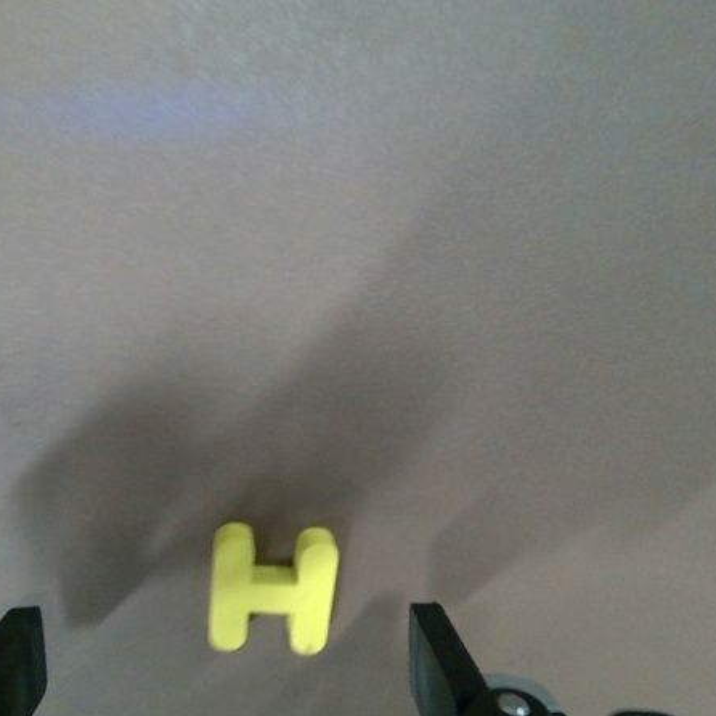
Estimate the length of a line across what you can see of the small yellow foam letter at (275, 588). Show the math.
Real span ≈ 3.0 cm
Edge pixels: (210, 586), (334, 591)
Span in the image = √((334 - 210)² + (591 - 586)²) = 124 px
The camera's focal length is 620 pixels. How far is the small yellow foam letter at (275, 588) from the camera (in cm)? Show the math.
Depth = focal length · real span / span in the image = 620 · 3.0 / 124 = 15.0 cm
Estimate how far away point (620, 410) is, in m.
0.151
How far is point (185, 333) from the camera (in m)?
0.141
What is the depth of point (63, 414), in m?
0.145
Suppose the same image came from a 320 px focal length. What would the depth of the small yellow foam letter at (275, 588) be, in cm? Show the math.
Depth = focal length · real span / span in the image = 320 · 3.0 / 124 = 7.7 cm
